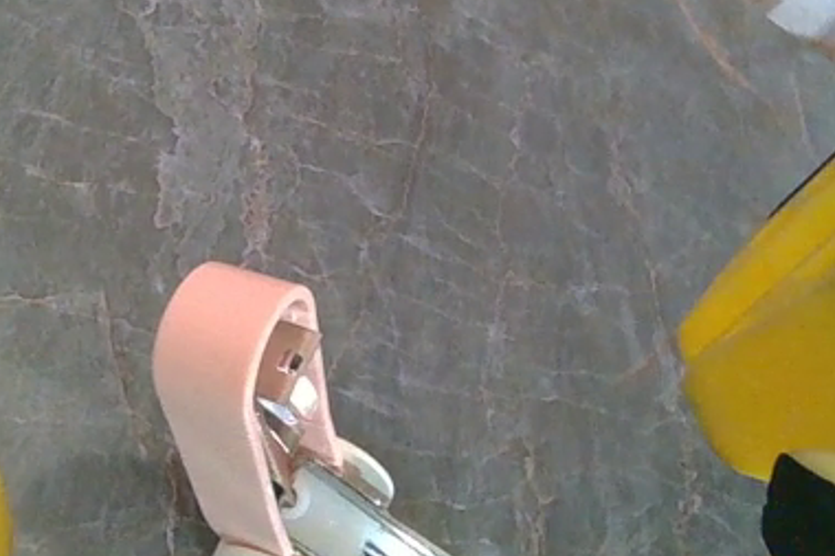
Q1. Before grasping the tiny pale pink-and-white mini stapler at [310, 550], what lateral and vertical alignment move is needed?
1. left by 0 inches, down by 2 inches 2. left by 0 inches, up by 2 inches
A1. 1. left by 0 inches, down by 2 inches

